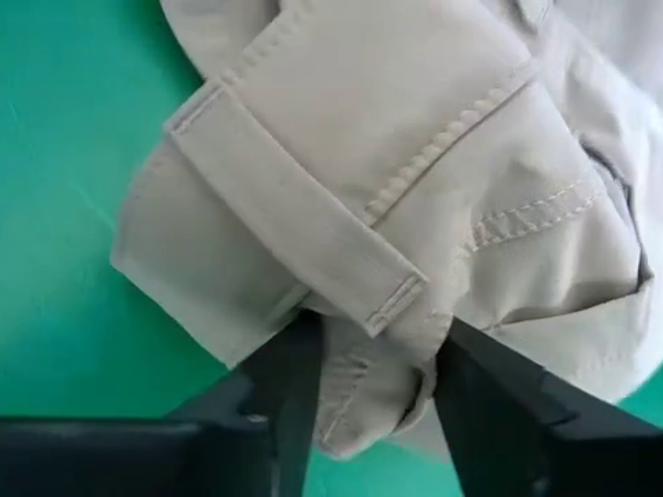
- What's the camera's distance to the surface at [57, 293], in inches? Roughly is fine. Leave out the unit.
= 5
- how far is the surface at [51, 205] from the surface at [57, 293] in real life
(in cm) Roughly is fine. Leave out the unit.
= 3
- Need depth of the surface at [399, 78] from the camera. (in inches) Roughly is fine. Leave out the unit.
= 4
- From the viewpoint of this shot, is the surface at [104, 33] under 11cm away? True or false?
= false
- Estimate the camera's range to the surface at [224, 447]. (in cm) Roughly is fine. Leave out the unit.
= 4
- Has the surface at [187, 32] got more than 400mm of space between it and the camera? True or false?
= false
